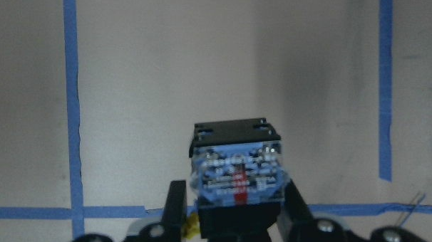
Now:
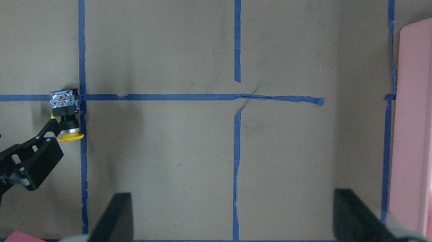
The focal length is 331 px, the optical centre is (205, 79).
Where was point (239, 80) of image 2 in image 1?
[387, 177]
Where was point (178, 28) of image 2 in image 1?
[265, 74]
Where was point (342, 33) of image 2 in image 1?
out of view
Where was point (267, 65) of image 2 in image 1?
out of view
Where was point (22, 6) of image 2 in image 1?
out of view
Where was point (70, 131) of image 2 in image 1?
out of view
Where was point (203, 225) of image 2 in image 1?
out of view
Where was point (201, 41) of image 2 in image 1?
[312, 101]
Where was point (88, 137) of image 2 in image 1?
out of view
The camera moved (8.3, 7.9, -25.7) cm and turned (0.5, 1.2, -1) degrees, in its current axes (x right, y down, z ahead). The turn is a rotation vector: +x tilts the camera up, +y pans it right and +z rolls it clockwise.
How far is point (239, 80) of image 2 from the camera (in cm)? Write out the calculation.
Match in image 1: (387, 177)
Lens distortion: small
Without the rotation = (387, 177) rotated by (-0.5, -1.2, 1) degrees = (377, 182)
Shift in x = 377 - 239 = 138 px
Pixels from centre = 377 - 205 = 172 px
Depth = (focal length * move right - pixels from centre * move ahead) / shift = (331 * 8.3 - 172 * (-25.7)) / 138 = (2747.3 - (-4420.4)) / 138 = 7167.7 / 138 = 51.9 cm
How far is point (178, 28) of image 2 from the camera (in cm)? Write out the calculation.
Match in image 1: (265, 74)
Lens distortion: small
Without the rotation = (265, 74) rotated by (-0.5, -1.2, 1) degrees = (258, 78)
Shift in x = 258 - 178 = 80 px
Pixels from centre = 258 - 205 = 53 px
Depth = (focal length * move right - pixels from centre * move ahead) / shift = (331 * 8.3 - 53 * (-25.7)) / 80 = (2747.3 - (-1362.1)) / 80 = 4109.4 / 80 = 51.4 cm
